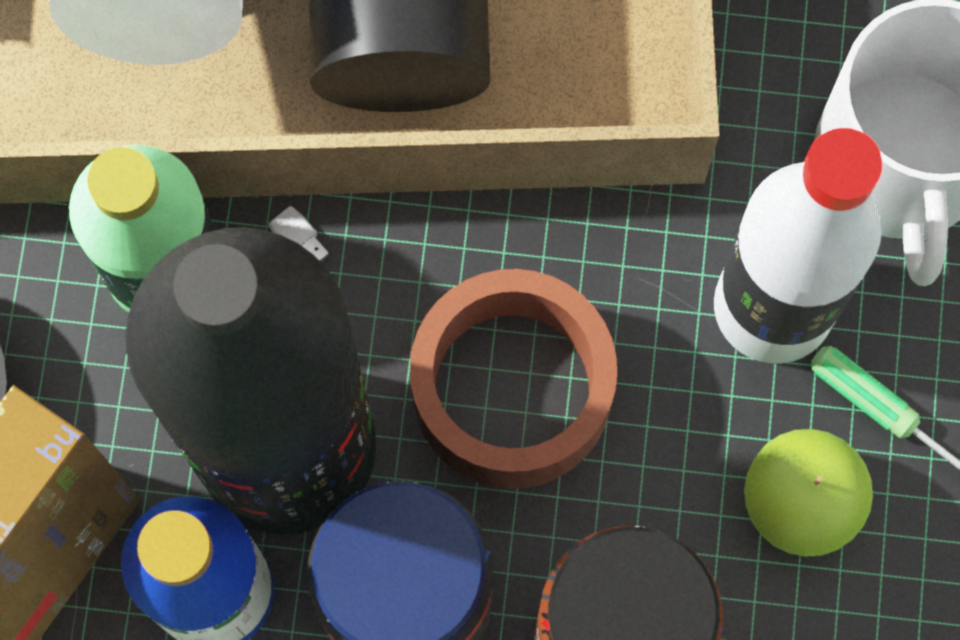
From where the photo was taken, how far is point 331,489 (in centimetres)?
105.3

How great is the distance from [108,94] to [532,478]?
294 mm

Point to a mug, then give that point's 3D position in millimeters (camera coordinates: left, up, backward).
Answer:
(908, 123), at (-216, 99, -1169)

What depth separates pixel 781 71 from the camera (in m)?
1.180

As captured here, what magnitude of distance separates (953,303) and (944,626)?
16.1cm

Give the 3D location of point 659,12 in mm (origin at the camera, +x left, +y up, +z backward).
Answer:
(-92, 157, -1185)

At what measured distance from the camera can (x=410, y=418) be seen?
1.137m

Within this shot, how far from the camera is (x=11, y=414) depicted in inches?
38.12

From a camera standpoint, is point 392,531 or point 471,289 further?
point 471,289

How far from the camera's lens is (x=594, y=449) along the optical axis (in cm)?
113.3

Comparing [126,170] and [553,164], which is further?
[553,164]

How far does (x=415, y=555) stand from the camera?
1.008 m

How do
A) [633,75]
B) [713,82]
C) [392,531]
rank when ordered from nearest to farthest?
[392,531]
[713,82]
[633,75]

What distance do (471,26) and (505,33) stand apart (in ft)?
0.250

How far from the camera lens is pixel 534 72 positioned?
3.861ft

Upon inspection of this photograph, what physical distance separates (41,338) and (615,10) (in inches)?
13.15

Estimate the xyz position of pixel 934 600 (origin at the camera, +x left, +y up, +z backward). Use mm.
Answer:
(-219, -135, -1116)

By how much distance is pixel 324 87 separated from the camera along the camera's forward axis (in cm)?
113.3
